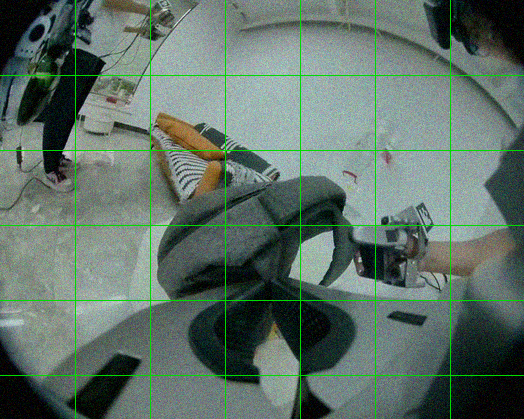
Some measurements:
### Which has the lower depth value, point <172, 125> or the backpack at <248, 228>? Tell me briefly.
The backpack at <248, 228> is in front.

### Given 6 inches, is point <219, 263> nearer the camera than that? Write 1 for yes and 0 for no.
1

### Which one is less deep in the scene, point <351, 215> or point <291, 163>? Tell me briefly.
Point <351, 215>, it seems.

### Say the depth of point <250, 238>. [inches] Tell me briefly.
Somewhere near 4.2 inches.

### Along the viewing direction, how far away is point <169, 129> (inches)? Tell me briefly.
It's roughly 40.5 inches from the lens.

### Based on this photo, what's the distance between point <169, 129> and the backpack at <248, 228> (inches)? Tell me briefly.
Looks like 59.7 inches.

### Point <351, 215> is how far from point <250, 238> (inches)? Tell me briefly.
26.6 inches or so.

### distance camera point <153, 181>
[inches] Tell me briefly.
It's roughly 40.8 inches from the lens.

